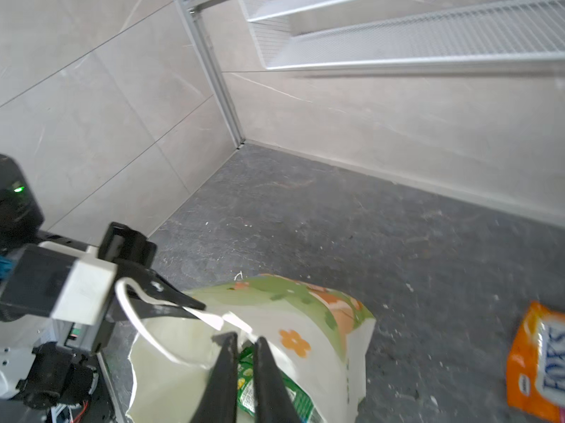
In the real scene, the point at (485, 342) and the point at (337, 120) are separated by 47.5 cm, point to point.
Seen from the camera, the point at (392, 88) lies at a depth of 49.6 cm.
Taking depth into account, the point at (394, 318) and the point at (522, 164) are 32.2 cm apart.
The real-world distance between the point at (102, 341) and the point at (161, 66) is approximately 71.1 cm.
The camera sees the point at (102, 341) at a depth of 17.3 cm.
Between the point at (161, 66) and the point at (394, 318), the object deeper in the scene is the point at (161, 66).
